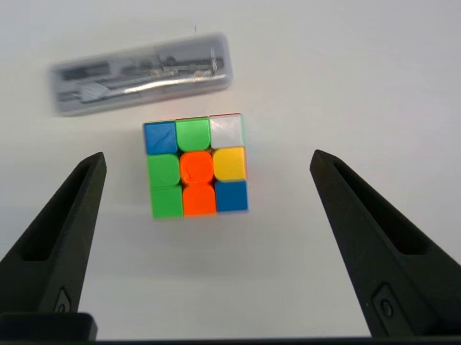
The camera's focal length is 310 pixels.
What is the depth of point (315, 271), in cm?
23.8
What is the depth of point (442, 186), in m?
0.228
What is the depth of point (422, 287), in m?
0.067
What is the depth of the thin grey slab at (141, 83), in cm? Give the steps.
Physical size ≈ 3.8 cm
Edges: (135, 48), (145, 103)
Size in pixels = √((145 - 135)² + (103 - 48)²) = 56 px
Distance = focal length × physical size / size in pixels = 310 × 3.8 / 56 = 21.0 cm
